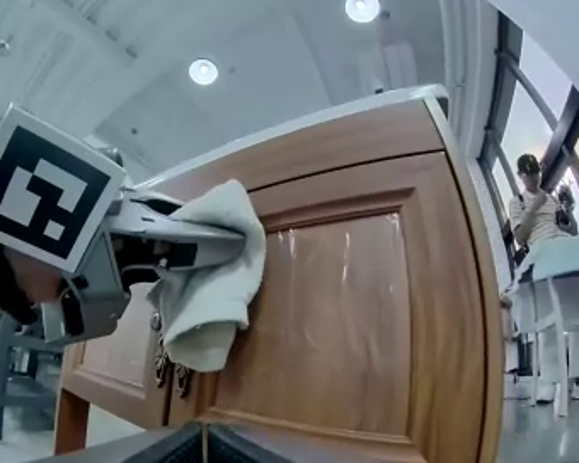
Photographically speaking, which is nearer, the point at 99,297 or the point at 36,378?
the point at 99,297

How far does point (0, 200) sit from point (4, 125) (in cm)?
3.7

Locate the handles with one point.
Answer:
[164, 356]

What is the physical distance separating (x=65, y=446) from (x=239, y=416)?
0.41m

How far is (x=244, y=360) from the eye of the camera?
0.728ft

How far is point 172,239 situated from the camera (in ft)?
0.53

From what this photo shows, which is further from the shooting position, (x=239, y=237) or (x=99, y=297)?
(x=239, y=237)

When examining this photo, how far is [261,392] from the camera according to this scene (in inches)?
7.97

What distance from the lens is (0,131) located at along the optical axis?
7.2cm

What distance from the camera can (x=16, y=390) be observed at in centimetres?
55.4

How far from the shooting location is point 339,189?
26.3cm

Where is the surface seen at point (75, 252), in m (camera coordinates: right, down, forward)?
(-0.112, 0.006, 0.107)

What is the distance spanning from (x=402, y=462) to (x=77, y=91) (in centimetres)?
351.7

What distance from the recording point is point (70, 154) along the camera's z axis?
0.10 m

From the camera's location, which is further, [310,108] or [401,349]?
[310,108]

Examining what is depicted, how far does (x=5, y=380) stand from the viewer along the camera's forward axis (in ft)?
1.60

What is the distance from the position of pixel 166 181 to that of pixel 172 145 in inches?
304.80

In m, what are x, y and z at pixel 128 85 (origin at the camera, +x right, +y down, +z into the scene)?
(-1.439, -1.533, 2.147)
